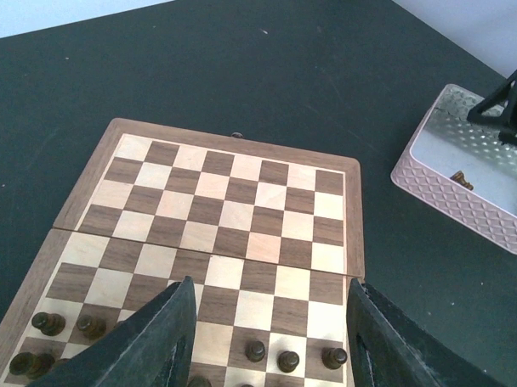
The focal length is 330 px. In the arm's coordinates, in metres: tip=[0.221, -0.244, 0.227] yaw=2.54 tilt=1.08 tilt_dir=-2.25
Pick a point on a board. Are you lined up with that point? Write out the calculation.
Board: at (285, 306)
Where the gripper would land, going straight down: (237, 376)
Gap right in the image: about 0.037 m
Gap up in the image: about 0.053 m
Image right, in the arm's axes = (cos(yaw), sin(yaw)) = (cos(2.54), sin(2.54)) = (-0.824, 0.566)
Image up, in the arm's axes = (-sin(yaw), cos(yaw)) = (-0.566, -0.824)
Move = gap right * image right + gap up * image up = 0.037 * (-0.824, 0.566) + 0.053 * (-0.566, -0.824) = (-0.060, -0.023) m
Target = tip + move = (0.221, -0.244) + (-0.060, -0.023) = (0.161, -0.267) m
Distance to move = sqrt((-0.060)^2 + (-0.023)^2) = 0.064 m
Lined up (within 0.02 m)? 0.064 >= 0.02, so no
